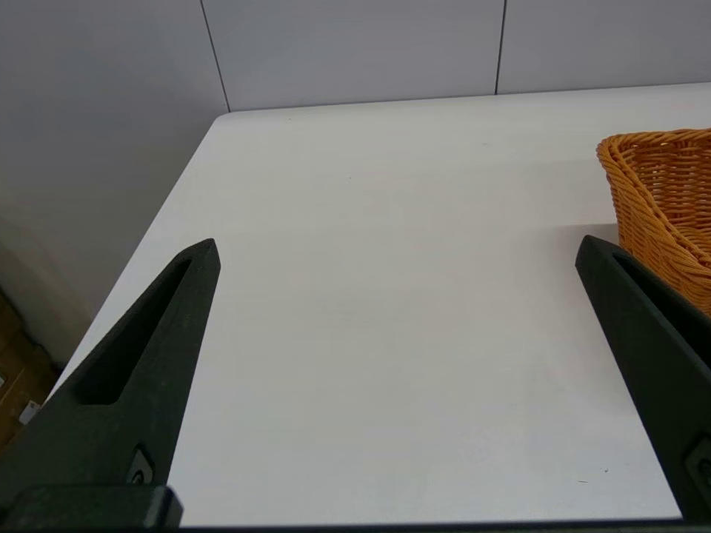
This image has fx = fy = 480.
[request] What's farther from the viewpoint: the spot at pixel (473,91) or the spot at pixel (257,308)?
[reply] The spot at pixel (473,91).
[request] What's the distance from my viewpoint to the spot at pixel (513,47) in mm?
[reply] 680 mm.
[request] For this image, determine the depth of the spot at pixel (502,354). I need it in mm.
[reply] 347 mm.
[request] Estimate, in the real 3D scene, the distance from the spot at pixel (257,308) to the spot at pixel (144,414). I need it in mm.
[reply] 329 mm.
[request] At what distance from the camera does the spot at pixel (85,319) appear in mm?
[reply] 1047 mm.
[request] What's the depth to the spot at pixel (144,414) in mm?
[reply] 77 mm.
